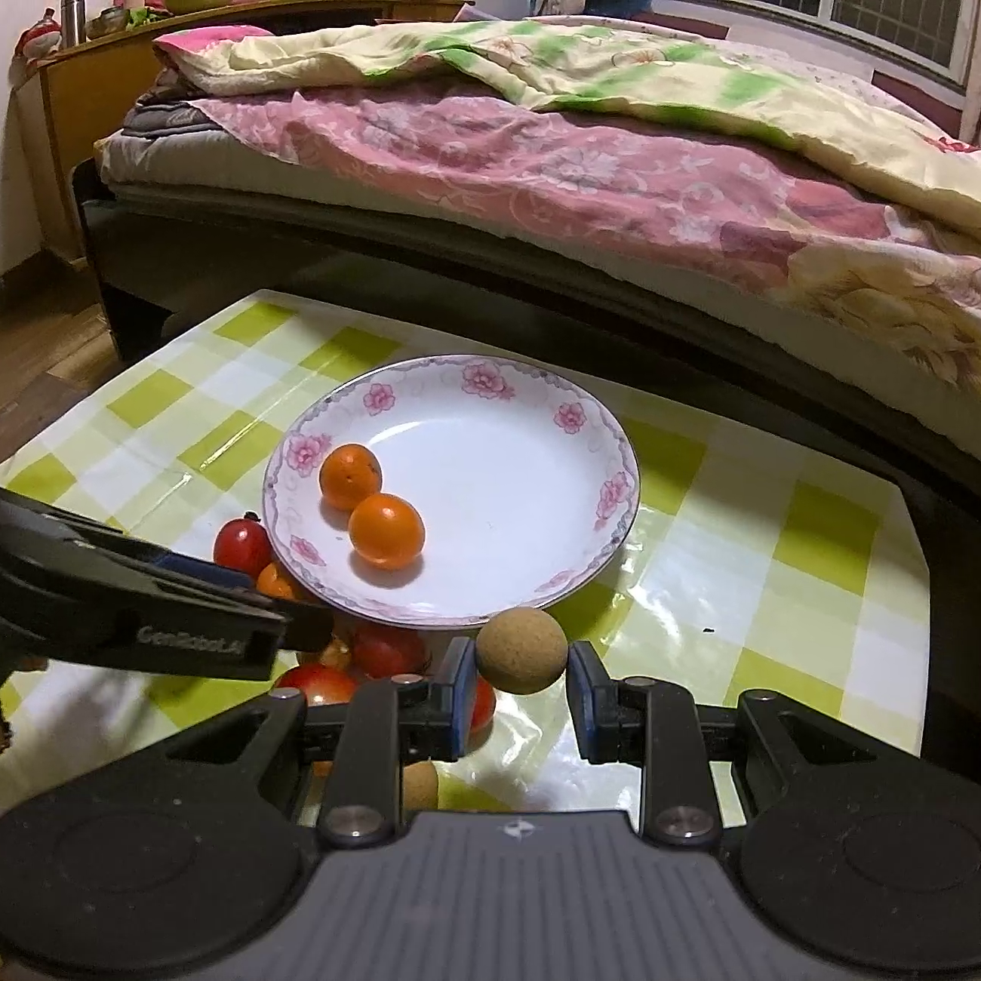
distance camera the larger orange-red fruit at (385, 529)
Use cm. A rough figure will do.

25 centimeters

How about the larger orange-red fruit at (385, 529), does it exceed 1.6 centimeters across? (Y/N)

Y

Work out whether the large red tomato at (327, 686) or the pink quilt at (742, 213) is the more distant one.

The pink quilt

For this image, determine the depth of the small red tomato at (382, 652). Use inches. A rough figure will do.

9 inches

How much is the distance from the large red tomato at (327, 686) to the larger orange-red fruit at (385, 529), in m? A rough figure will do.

0.08 meters

